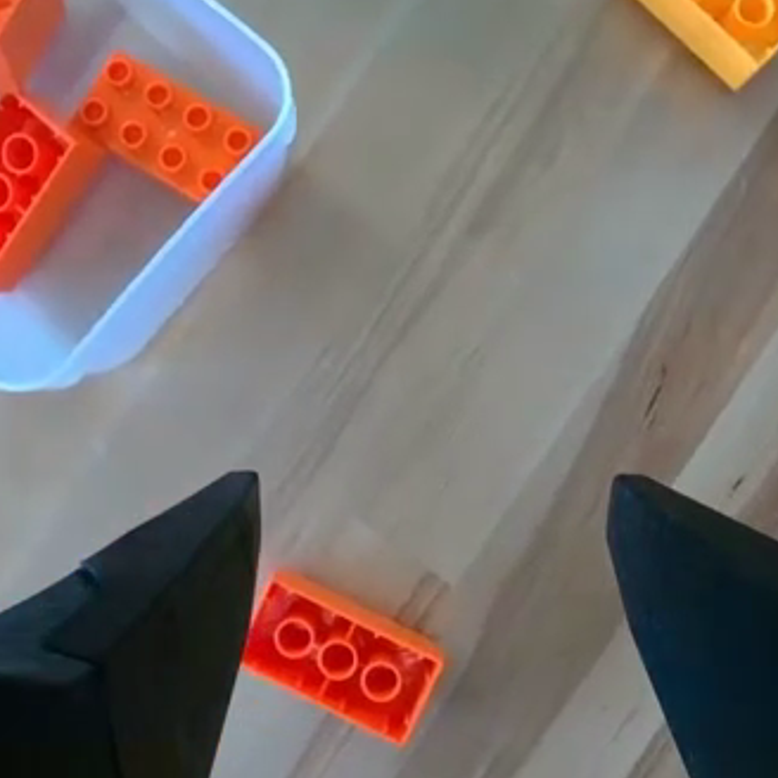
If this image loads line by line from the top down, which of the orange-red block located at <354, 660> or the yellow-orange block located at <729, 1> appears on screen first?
the yellow-orange block
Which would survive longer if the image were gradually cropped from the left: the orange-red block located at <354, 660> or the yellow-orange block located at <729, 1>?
the yellow-orange block
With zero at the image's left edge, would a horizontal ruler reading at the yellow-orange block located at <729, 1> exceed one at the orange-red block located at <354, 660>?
yes
